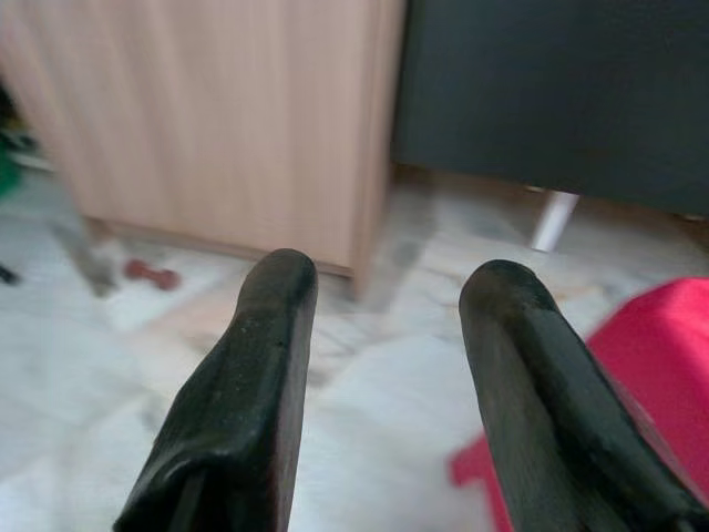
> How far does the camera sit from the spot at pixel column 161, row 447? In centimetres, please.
The depth is 5.9cm.
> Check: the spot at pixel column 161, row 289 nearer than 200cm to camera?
yes
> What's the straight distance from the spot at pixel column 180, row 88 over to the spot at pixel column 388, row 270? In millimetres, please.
Around 506mm.
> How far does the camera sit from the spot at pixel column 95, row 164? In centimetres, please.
Its depth is about 76.1cm.
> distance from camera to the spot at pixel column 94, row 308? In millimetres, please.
It's roughly 817mm from the lens.
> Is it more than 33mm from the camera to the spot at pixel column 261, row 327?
yes
